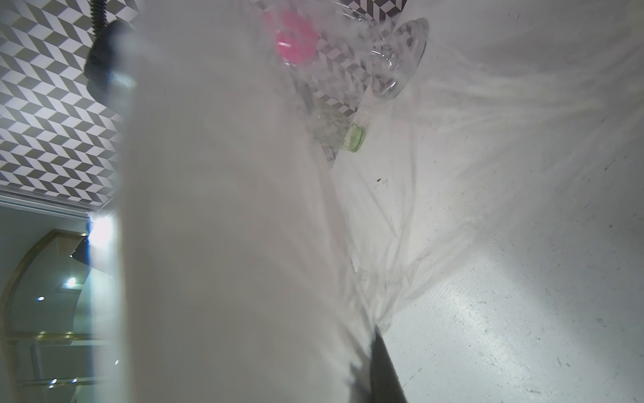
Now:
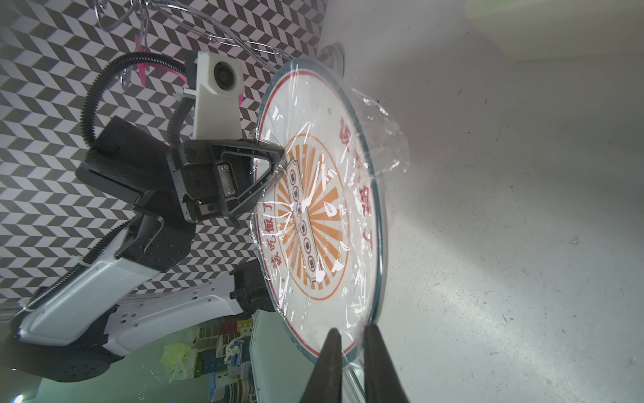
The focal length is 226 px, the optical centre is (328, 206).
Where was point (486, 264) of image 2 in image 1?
[551, 299]
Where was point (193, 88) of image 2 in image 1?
moved
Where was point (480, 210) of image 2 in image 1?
[561, 240]
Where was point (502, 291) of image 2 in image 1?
[563, 333]
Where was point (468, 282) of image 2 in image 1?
[522, 312]
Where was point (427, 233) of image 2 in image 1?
[485, 248]
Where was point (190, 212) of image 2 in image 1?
moved
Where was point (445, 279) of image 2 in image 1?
[495, 301]
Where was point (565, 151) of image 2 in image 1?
out of view
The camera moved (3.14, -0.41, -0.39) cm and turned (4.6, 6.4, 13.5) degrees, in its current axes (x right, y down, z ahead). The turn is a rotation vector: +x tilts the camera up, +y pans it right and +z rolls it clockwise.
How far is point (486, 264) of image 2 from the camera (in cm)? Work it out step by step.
Match in image 1: (551, 299)
Lens distortion: small
Corrected for the turn = (551, 299) rotated by (-4.6, -6.4, -13.5) degrees = (527, 262)
Parallax in x = 527 − 486 = 41 px
Pixels from centre = 527 − 328 = 199 px
Depth = (focal length × move right − pixels from centre × move ahead) / parallax = (226 × 3.14 − 199 × (-0.39)) / 41 = (709.64 − (-77.61)) / 41 = 787.25 / 41 = 19.2 cm
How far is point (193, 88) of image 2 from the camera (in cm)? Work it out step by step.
Match in image 1: it moved, so can't triangulate
Depth by eye ≈ 21.5 cm
